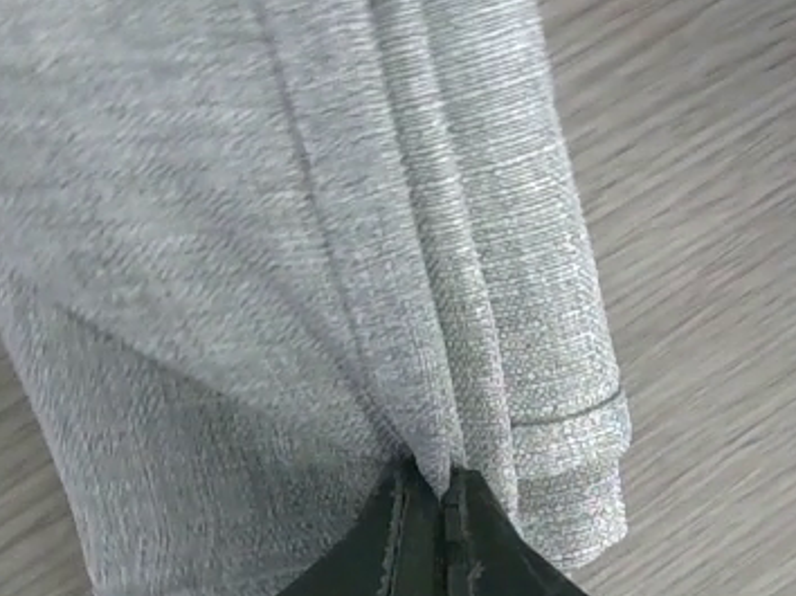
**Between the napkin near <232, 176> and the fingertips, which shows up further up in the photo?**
The napkin near <232, 176>.

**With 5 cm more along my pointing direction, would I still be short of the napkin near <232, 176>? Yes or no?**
No.

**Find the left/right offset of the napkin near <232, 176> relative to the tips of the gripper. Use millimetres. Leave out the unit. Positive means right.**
-30

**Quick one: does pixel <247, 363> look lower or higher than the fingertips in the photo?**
Higher.

